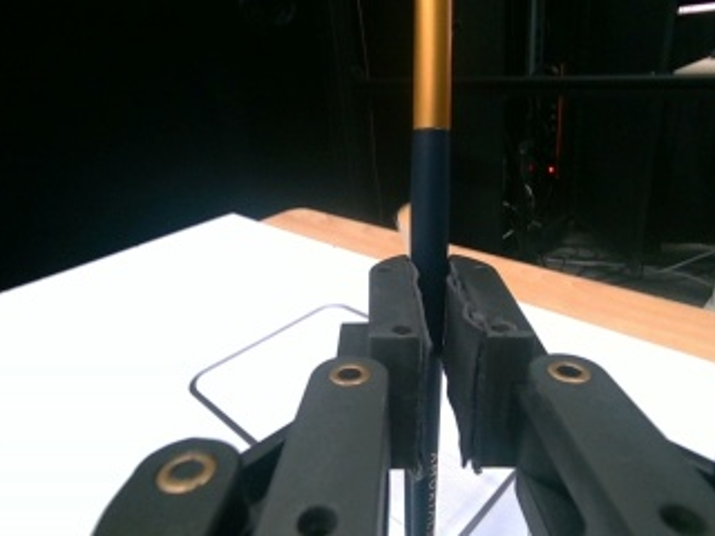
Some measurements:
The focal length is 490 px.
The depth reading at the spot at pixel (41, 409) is 31 cm.
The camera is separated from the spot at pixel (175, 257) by 52 cm.
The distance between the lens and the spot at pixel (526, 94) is 103 cm.
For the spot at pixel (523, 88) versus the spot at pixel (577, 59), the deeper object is the spot at pixel (577, 59).
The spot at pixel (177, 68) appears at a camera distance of 114 cm.
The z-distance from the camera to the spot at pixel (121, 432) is 29 cm.
